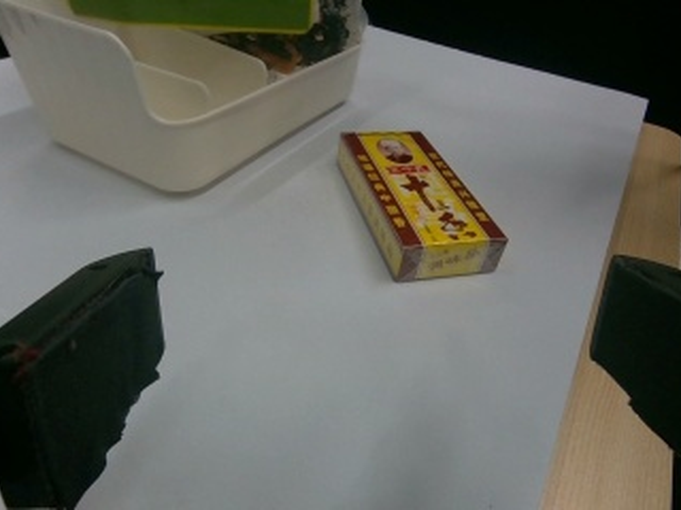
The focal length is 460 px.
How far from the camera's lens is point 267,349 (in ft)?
0.64

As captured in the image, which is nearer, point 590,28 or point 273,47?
point 273,47

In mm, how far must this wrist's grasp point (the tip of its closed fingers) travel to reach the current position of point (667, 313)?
59

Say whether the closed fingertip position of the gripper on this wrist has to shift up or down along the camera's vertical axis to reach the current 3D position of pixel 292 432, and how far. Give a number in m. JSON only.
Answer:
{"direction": "down", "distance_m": 0.059}

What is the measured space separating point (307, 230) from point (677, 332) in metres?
0.20

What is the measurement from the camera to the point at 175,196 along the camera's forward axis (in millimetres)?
271

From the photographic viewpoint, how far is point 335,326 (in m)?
0.21

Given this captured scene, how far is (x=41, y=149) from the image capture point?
0.29 metres

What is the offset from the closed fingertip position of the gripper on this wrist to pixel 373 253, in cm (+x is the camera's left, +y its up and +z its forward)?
(-0.9, 0.7, 13.9)

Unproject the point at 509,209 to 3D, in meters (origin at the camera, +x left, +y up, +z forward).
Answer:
(-0.110, 0.030, 0.301)

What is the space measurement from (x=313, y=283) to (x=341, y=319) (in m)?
0.03

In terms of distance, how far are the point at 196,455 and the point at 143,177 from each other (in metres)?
0.17

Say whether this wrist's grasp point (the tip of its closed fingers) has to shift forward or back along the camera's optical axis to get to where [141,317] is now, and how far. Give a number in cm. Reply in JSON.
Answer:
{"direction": "back", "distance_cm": 3.0}

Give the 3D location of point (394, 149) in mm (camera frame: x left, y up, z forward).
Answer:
(-34, 67, 294)

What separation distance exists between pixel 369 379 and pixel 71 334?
0.14m

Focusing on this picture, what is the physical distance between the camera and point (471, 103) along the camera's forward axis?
0.43 metres

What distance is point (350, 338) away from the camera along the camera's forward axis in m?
0.21

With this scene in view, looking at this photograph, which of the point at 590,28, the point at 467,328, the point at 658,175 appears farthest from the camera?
the point at 590,28

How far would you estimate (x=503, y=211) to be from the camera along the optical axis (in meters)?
0.30

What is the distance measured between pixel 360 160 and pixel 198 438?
7.09 inches

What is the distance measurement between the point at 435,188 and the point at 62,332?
22.6 centimetres

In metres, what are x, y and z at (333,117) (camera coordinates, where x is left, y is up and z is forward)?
(0.006, 0.112, 0.376)

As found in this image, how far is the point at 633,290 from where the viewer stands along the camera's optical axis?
7.8 centimetres

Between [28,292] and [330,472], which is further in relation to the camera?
[28,292]

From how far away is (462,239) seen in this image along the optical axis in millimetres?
231

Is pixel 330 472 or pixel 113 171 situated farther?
pixel 113 171

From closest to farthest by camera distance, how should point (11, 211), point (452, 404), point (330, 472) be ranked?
point (330, 472), point (452, 404), point (11, 211)
